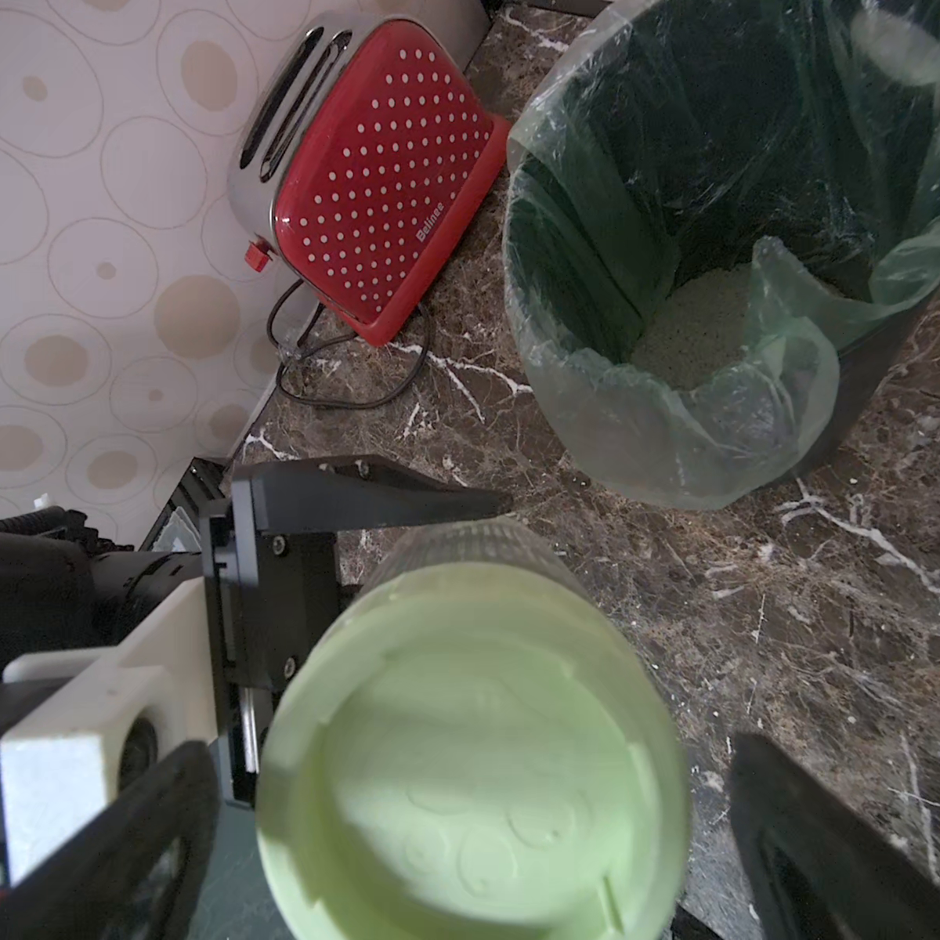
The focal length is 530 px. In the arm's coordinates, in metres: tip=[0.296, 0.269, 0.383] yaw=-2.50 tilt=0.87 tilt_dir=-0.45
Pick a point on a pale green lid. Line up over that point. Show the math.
Pale green lid: at (471, 800)
Going straight down, the gripper lands at: (474, 766)
Offset right in the picture ≈ -0.002 m
Offset up in the picture ≈ -0.006 m
Picture right, in the arm's axes = (cos(yaw), sin(yaw)) = (cos(-2.50), sin(-2.50)) = (-0.801, -0.598)
Picture up, in the arm's axes = (-sin(yaw), cos(yaw)) = (0.598, -0.801)
Move = offset right · picture right + offset up · picture up = -0.002 · (-0.801, -0.598) + (-0.006) · (0.598, -0.801) = (-0.002, 0.006) m
Goal = tip + move = (0.296, 0.269) + (-0.002, 0.006) = (0.294, 0.275) m
Length of the move = √((-0.002)² + 0.006²) = 0.006 m
Lined up before the move (within 0.02 m)? 0.006 < 0.02, so yes
